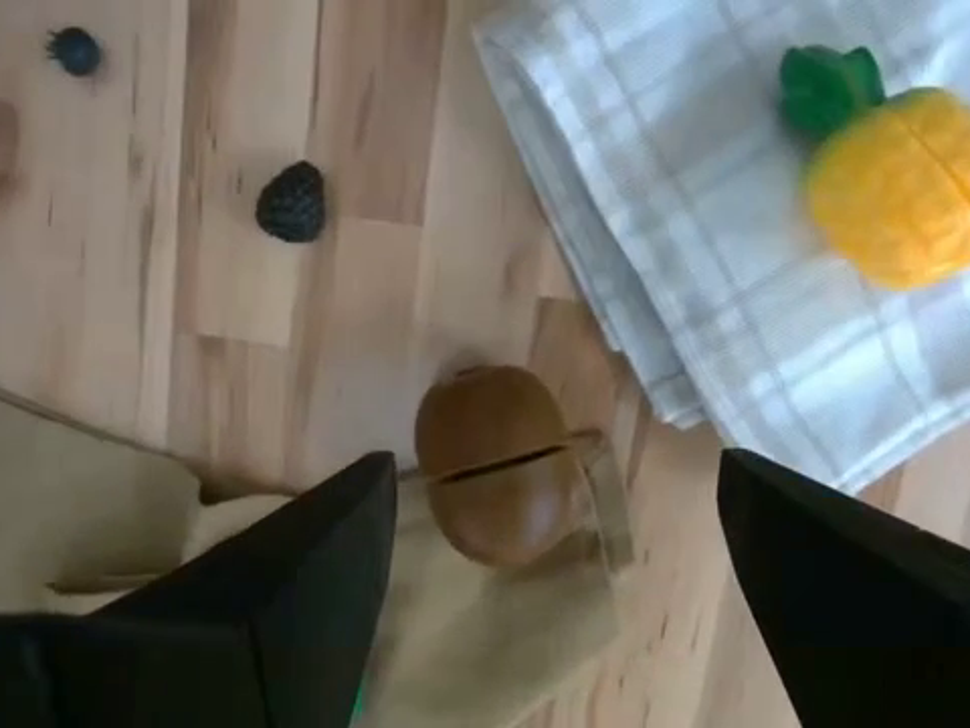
I need to point straight at the round brown kiwi ball near column 496, row 492. How much left/right, how much up/down in meters?
left by 0.013, down by 0.052

tool tip to the white checked cloth near column 754, row 265, distance please
I need it in meters.
0.138

Would the round brown kiwi ball near column 496, row 492 remain out ahead of the end effector after it moves 0.038 metres forward?
Yep

